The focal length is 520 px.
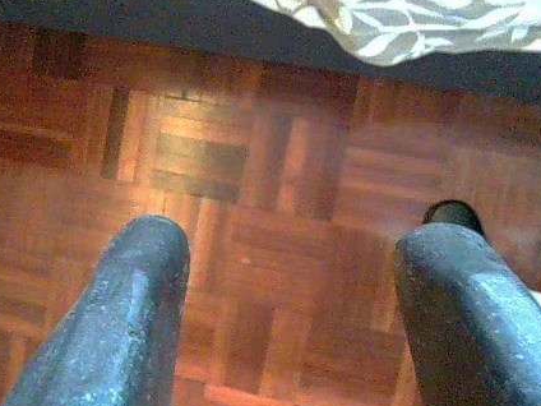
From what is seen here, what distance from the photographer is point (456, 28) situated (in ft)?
1.216

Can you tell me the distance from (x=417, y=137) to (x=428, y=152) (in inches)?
0.93

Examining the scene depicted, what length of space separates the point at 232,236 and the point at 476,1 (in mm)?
453

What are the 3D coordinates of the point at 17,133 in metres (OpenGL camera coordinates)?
(-0.372, 0.101, -0.745)

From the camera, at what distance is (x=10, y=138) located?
2.449 feet

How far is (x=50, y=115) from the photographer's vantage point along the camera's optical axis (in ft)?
2.420

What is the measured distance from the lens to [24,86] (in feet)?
2.426

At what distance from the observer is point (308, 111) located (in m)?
0.694

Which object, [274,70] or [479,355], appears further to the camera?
[274,70]

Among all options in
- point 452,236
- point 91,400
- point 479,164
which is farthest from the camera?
point 479,164

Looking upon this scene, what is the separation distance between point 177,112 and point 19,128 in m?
0.240

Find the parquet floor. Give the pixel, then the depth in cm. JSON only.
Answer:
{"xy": [225, 170], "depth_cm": 71.2}

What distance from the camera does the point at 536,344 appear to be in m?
0.064

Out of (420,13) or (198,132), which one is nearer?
(420,13)

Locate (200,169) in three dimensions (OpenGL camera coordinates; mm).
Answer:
(-99, 46, -716)

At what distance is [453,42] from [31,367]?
390 mm

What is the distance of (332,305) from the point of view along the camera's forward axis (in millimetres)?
704

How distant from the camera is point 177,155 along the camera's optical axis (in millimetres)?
719
